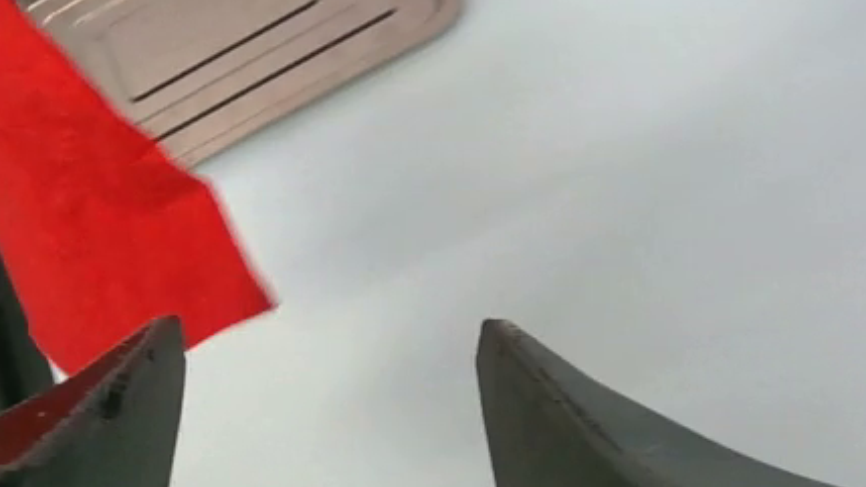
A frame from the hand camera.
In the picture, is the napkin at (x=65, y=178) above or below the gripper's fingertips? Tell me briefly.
The napkin at (x=65, y=178) appears above the gripper's fingertips in the picture.
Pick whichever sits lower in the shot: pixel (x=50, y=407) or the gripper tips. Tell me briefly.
In the shot, pixel (x=50, y=407) appears lower than the gripper tips.
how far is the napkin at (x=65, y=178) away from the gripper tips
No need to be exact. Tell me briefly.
roughly 3 inches
